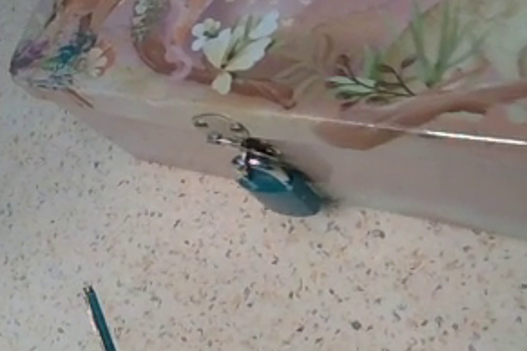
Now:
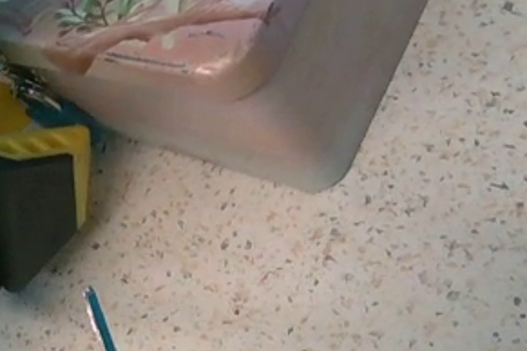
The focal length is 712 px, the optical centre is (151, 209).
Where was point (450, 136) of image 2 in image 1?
out of view
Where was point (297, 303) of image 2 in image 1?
out of view
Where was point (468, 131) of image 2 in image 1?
out of view
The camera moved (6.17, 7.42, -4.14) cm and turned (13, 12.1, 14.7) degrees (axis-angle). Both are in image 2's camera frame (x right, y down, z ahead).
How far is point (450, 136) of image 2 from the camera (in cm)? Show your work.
Match in image 1: out of view, so can't triangulate
Depth ≈ 23.8 cm
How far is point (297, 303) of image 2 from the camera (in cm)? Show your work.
Match in image 1: out of view, so can't triangulate
Depth ≈ 24.4 cm
